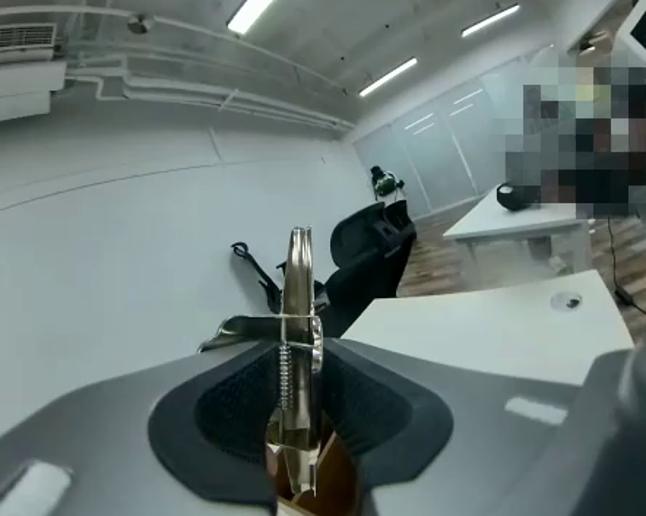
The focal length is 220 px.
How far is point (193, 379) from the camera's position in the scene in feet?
0.201

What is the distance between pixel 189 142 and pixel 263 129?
1018 millimetres

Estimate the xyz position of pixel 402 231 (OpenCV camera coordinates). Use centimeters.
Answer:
(30.1, -9.6, 81.6)

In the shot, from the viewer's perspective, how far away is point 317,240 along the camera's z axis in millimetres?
2523

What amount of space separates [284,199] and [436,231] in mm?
2117

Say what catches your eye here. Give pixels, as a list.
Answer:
- container (323, 493)

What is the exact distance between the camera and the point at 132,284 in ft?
3.591

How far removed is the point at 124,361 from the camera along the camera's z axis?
0.961m

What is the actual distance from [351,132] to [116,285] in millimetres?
4032

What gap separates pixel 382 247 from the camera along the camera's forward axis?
744mm

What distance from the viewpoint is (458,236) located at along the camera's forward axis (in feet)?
2.930

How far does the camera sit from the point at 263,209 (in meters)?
2.050

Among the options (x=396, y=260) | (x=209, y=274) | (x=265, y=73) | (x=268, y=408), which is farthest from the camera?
(x=265, y=73)

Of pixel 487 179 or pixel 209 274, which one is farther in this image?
pixel 487 179

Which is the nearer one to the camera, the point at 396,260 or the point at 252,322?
the point at 252,322

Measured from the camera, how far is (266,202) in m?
2.097

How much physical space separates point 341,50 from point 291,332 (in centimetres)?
350.1

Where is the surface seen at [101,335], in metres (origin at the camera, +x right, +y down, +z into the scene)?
(-1.272, 0.498, 0.886)
